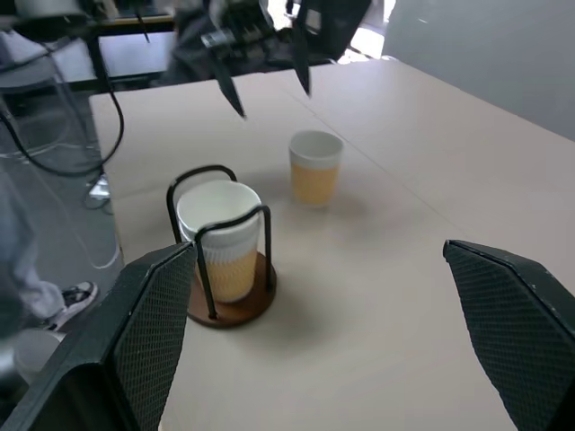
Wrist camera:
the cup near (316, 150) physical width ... 6 cm
